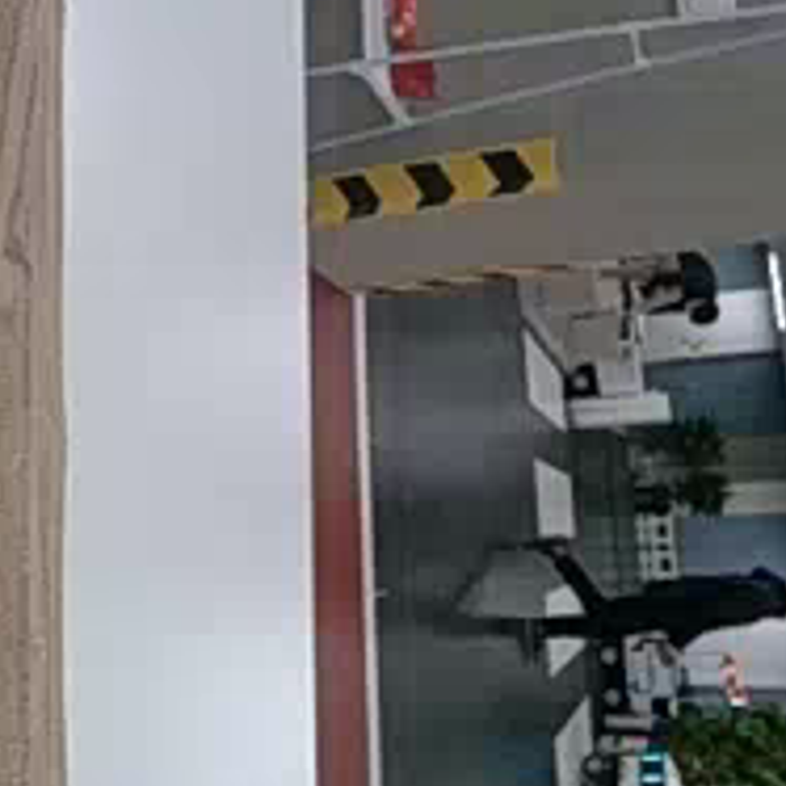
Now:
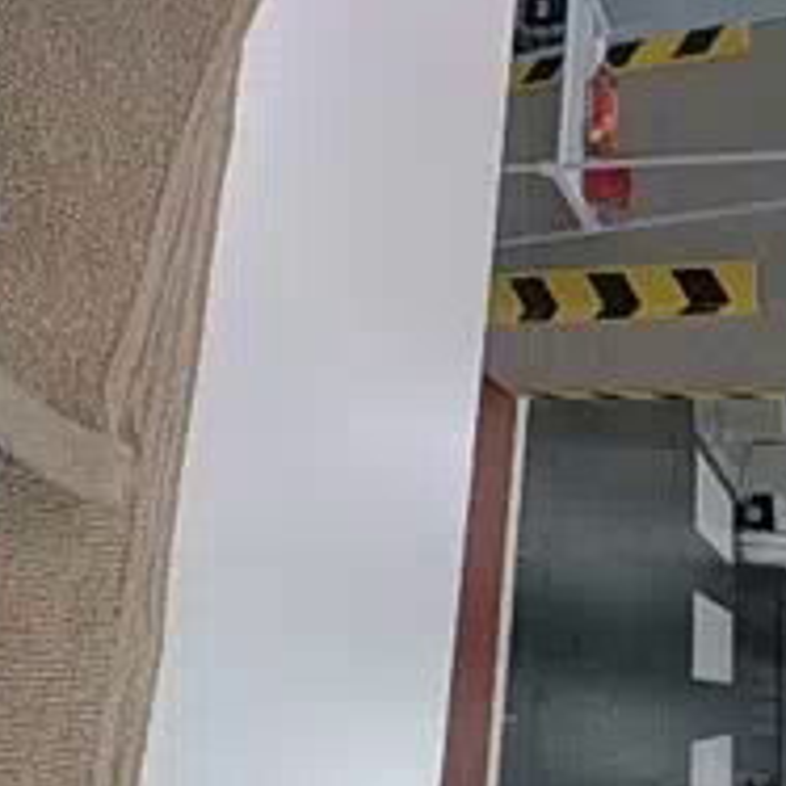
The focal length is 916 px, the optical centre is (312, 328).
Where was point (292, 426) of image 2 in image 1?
[149, 259]
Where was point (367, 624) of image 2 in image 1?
[236, 433]
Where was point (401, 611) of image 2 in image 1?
[264, 424]
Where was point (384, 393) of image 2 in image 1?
[226, 235]
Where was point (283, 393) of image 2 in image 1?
[138, 230]
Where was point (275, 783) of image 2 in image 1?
[176, 559]
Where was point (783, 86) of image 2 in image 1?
out of view
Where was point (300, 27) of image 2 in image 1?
out of view
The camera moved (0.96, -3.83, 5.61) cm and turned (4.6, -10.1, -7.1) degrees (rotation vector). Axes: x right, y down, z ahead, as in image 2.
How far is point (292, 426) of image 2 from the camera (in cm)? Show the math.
Match in image 1: (149, 259)
Lens distortion: small
Without the rotation = (149, 259) rotated by (-4.6, 10.1, 7.1) degrees = (317, 324)
Shift in y = 324 - 426 = -102 px
Pixels from centre = 324 - 328 = -4 px
Depth = (focal length * move down - pixels from centre * move ahead) / shift = (916 * (-3.83) - (-4) * 5.61) / (-102) = (-3508.28 - (-22.44)) / (-102) = -3485.84 / (-102) = 34.2 cm
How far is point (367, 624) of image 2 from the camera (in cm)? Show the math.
Match in image 1: (236, 433)
Lens distortion: small
Without the rotation = (236, 433) rotated by (-4.6, 10.1, 7.1) degrees = (380, 508)
Shift in y = 508 - 624 = -116 px
Pixels from centre = 508 - 328 = 180 px
Depth = (focal length * move down - pixels from centre * move ahead) / shift = (916 * (-3.83) - 180 * 5.61) / (-116) = (-3508.28 - 1009.8) / (-116) = -4518.08 / (-116) = 38.9 cm
